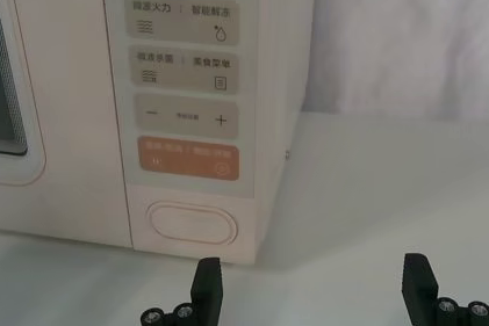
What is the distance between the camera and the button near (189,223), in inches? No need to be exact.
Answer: about 11 in
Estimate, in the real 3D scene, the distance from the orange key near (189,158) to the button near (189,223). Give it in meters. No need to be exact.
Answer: about 0.05 m
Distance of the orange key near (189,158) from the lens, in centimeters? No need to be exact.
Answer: about 26 cm
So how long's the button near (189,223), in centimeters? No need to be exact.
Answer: about 6 cm
